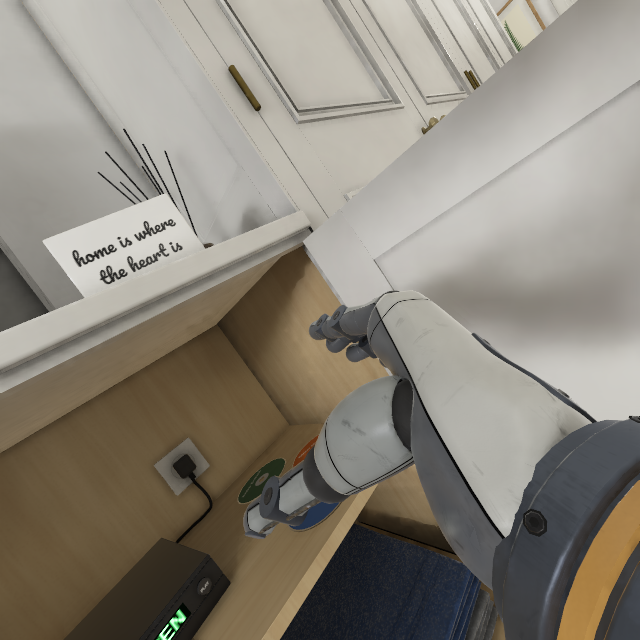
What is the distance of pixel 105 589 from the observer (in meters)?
0.566

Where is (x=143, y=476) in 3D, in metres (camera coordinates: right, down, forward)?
(-0.367, 0.326, 0.646)

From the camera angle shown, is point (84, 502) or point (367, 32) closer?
point (84, 502)

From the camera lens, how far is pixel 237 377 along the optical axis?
2.673ft

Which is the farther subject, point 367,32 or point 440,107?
point 440,107

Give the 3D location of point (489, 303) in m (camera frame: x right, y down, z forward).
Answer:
(0.187, -0.018, 0.342)

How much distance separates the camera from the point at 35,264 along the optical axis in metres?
0.528

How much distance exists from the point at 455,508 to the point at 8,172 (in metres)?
0.809

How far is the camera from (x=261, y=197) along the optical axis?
18.91 inches

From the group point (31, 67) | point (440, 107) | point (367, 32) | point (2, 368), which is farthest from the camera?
point (440, 107)

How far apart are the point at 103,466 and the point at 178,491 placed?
155 millimetres

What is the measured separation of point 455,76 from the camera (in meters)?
1.024

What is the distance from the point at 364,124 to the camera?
0.620m

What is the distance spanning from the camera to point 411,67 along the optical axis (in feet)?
2.842

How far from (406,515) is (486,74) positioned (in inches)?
64.30

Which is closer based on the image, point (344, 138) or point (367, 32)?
point (344, 138)

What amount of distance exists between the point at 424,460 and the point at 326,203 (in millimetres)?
463

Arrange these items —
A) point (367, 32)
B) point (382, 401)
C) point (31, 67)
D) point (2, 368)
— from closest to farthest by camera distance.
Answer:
1. point (382, 401)
2. point (2, 368)
3. point (31, 67)
4. point (367, 32)

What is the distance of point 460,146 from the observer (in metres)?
0.296

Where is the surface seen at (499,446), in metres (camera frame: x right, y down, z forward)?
(0.038, 0.027, 0.066)

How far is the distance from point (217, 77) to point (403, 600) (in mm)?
878

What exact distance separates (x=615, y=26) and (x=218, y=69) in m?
0.449

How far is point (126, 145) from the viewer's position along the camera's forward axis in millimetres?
665
